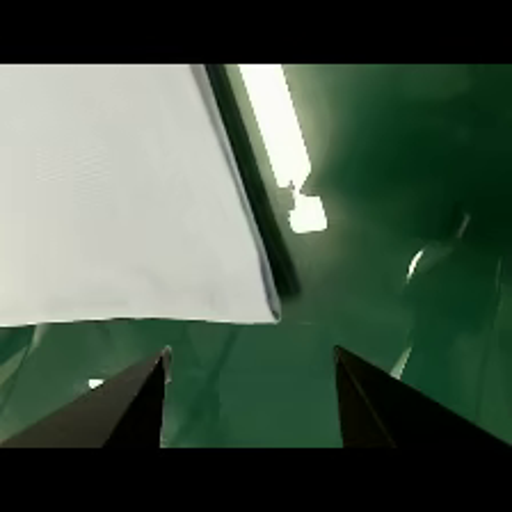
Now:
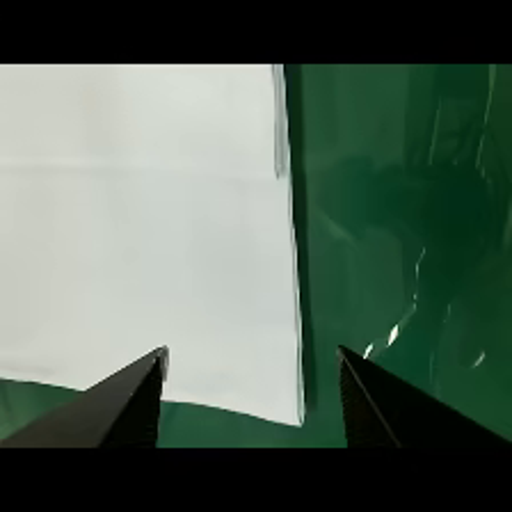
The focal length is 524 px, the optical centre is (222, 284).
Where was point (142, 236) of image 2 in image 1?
[44, 142]
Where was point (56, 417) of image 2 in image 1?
on the gripper
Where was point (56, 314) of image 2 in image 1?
out of view
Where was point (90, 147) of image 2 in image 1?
out of view
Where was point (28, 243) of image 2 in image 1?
out of view
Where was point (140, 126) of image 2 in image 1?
out of view
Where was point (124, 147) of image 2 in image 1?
out of view
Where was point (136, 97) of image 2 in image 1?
out of view
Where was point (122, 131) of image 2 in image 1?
out of view
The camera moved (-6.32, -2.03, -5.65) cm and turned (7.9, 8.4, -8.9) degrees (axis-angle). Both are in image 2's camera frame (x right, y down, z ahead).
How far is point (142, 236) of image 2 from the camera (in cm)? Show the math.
Match in image 1: (44, 142)
Lens distortion: small
Without the rotation = (44, 142) rotated by (-7.9, -8.4, 8.9) degrees = (-19, 179)
Shift in x = -19 − 142 = -161 px
Pixels from centre = -19 − 222 = -241 px
Depth = (focal length × move right − pixels from centre × move ahead) ÷ shift = (524 × (-6.32) − (-241) × (-5.65)) ÷ (-161) = (-3311.68 − 1361.65) ÷ (-161) = -4673.33 ÷ (-161) = 29.0 cm
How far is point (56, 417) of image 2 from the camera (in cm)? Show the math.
Match in image 1: it moves with the camera, so can't triangulate
Depth by eye ≈ 11.7 cm
